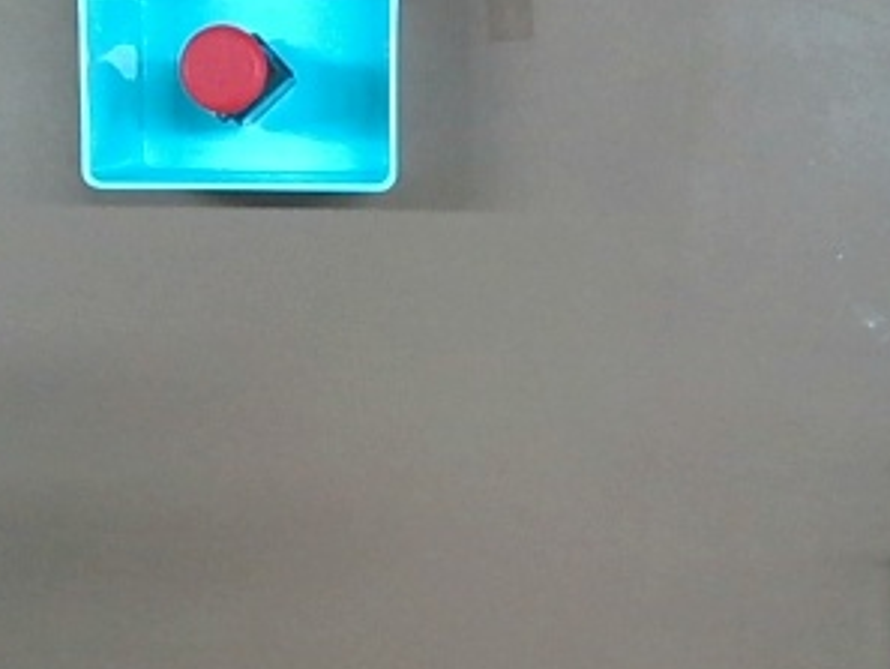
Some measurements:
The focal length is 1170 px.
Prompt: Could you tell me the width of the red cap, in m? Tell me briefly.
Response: 0.039 m wide.

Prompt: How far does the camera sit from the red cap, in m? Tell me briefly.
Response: Somewhere near 0.512 m.

